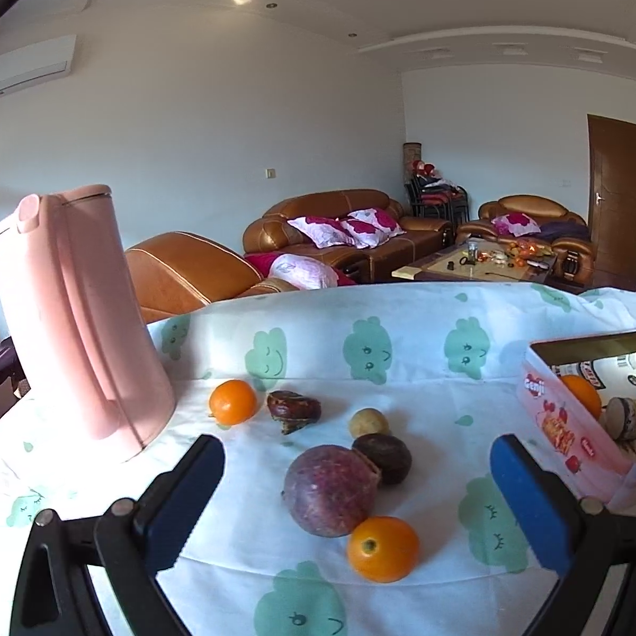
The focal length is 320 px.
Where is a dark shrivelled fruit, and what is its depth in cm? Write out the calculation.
Location: (293, 409)
Edge pixels: (271, 416), (314, 398)
Size in the image = √((314 − 271)² + (416 − 398)²) = 47 px
Real size ≈ 3.5 cm
Depth = focal length × real size ÷ size in the image = 320 × 3.5 ÷ 47 = 23.8 cm
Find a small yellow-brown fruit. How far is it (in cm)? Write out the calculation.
Location: (368, 422)
Edge pixels: (348, 424), (387, 419)
Size in the image = √((387 − 348)² + (424 − 419)²) = 39 px
Real size ≈ 2.7 cm
Depth = focal length × real size ÷ size in the image = 320 × 2.7 ÷ 39 = 22.2 cm
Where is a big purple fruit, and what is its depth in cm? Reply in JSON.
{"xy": [331, 491], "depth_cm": 14.3}
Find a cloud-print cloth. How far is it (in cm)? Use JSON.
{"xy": [313, 609], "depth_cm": 12.0}
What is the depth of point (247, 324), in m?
0.309
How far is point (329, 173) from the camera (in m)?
3.076
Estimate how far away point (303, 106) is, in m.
2.525
